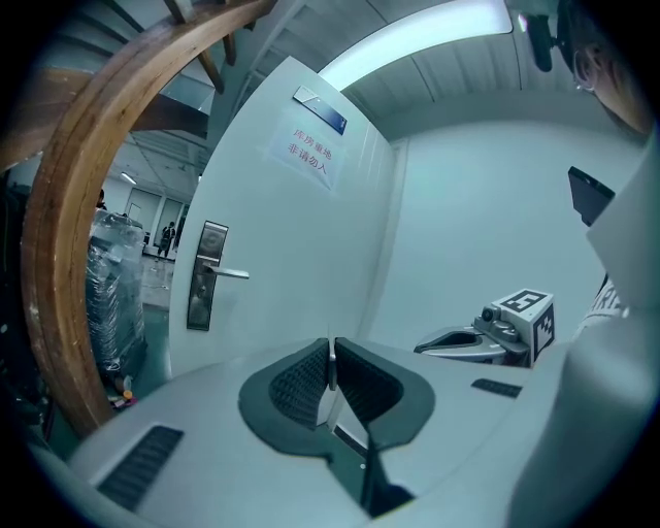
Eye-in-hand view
Q1. How far back from the lens is the surface at [287, 298] in centimetres? Answer in a sentence.
A1. The depth is 57.9 centimeters.

Q2. Which of the two, the surface at [463, 254] or the surface at [257, 196], is further from the camera? Answer in a sentence.
A2. I think the surface at [463, 254].

Q3. Range to the surface at [189, 225] in centimetres? Answer in a sentence.
A3. I'd say 35.6 centimeters.

